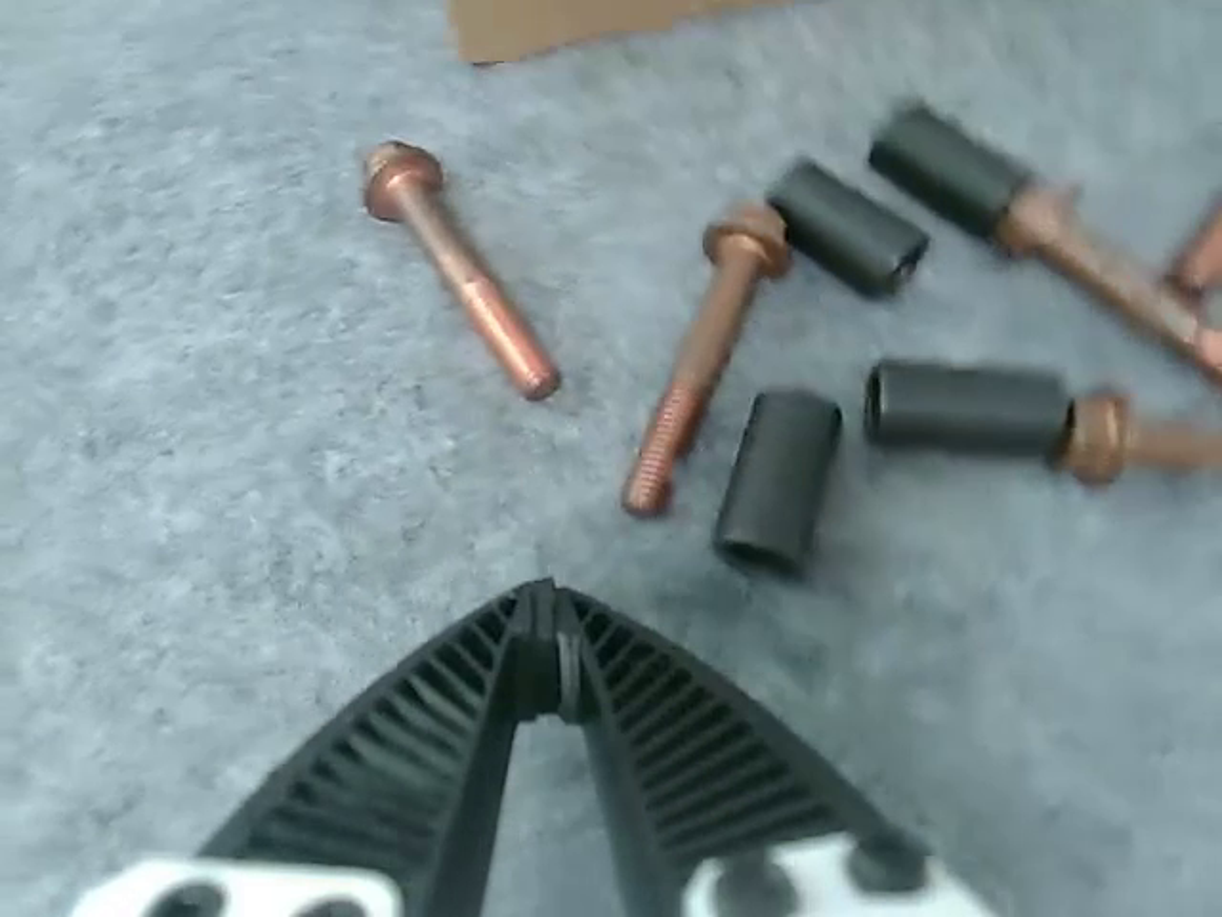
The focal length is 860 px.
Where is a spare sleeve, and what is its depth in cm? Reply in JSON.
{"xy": [778, 478], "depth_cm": 16.2}
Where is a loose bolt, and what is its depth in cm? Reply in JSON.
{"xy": [695, 363], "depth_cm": 18.1}
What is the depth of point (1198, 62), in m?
0.225
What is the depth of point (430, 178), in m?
0.210
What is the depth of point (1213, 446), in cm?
16.4
